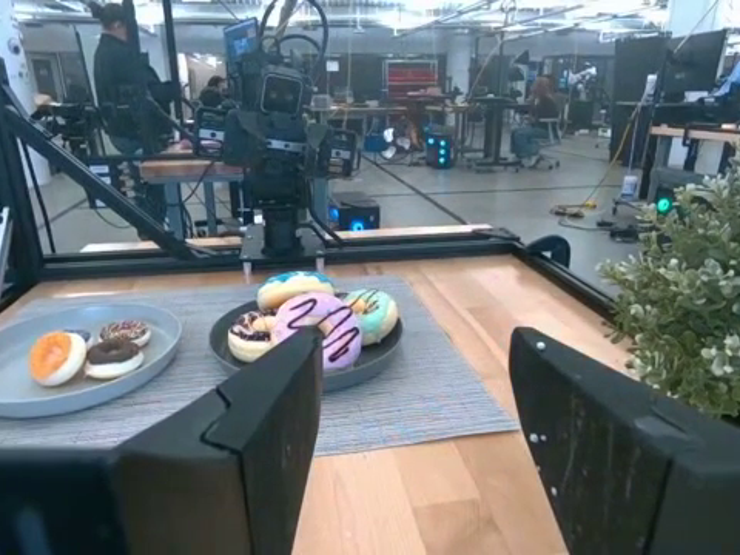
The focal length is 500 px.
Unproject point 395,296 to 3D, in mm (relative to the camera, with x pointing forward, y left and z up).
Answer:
(642, -33, -24)

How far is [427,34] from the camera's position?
3.892 meters

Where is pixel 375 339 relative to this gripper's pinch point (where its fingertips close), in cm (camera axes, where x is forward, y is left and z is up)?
(39.7, 0.4, -4.5)

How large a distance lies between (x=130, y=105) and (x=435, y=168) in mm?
2722

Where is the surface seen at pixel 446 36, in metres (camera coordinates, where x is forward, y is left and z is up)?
(3.911, -0.601, 1.900)

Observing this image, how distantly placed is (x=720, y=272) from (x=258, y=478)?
0.251 m

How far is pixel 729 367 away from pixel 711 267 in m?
0.048

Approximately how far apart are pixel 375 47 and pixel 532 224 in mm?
1919

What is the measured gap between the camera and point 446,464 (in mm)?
357

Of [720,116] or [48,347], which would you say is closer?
[48,347]

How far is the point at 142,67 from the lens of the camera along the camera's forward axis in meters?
2.209

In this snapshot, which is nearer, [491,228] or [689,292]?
[689,292]

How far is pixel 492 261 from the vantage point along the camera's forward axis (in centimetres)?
77.6

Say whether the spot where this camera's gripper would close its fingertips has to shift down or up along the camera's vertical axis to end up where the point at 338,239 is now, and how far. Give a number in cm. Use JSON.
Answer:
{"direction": "up", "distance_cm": 7.7}

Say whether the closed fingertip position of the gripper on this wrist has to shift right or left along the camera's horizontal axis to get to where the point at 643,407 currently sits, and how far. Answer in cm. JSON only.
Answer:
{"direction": "right", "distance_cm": 3.0}

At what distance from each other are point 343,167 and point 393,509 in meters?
0.395

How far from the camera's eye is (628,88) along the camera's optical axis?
3087 mm

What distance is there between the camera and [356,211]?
108.68 inches

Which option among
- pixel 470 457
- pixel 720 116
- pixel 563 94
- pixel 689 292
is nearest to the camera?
pixel 689 292

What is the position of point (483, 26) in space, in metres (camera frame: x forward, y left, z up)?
(3.920, -0.895, 1.978)

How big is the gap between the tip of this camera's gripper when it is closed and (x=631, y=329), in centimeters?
21.8

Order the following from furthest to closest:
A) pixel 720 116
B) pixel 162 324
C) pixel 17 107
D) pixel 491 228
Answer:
pixel 720 116
pixel 491 228
pixel 17 107
pixel 162 324

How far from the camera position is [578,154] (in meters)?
4.226

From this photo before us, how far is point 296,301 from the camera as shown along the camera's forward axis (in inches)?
18.66

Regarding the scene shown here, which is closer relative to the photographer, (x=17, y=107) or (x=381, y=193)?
(x=17, y=107)

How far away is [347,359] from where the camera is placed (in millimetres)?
460

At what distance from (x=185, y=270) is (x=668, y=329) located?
0.637 metres
